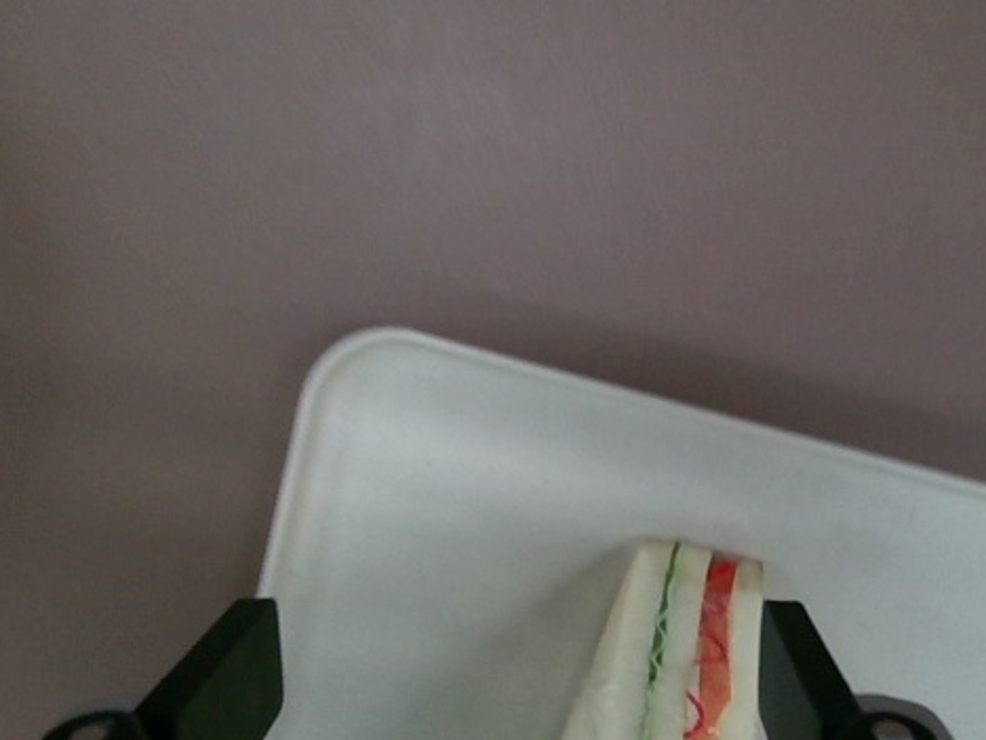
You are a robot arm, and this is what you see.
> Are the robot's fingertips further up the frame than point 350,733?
yes
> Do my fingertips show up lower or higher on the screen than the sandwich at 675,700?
higher
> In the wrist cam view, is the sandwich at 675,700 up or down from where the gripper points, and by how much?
3.1 in down
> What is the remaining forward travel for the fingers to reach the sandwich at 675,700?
3.6 in
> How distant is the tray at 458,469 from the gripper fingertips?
5.9 in
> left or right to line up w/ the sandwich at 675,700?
right
